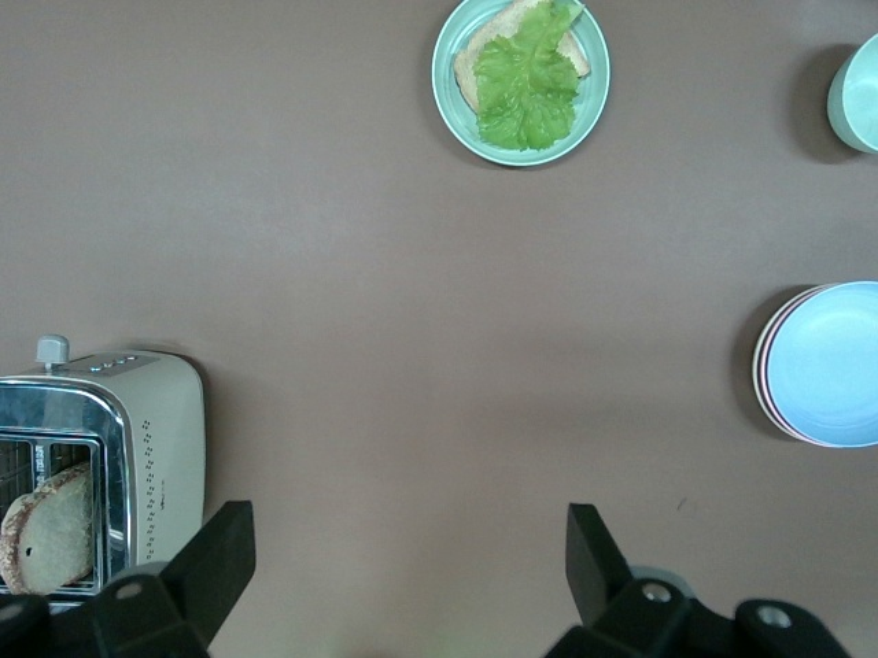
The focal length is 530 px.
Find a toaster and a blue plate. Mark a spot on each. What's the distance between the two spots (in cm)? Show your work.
Toaster: pixel (124, 411), depth ≈ 47.9 cm
Blue plate: pixel (821, 370), depth ≈ 65.3 cm
Difference across the image ≈ 75.8 cm
Depth difference = 65.3 − 47.9 = 17.4 cm
Straight-line distance = √(difference across the image² + depth difference²) = √(75.8² + 17.4²) = 77.8 cm
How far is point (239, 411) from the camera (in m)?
0.650
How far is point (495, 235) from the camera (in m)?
0.632
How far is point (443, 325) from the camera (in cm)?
64.3
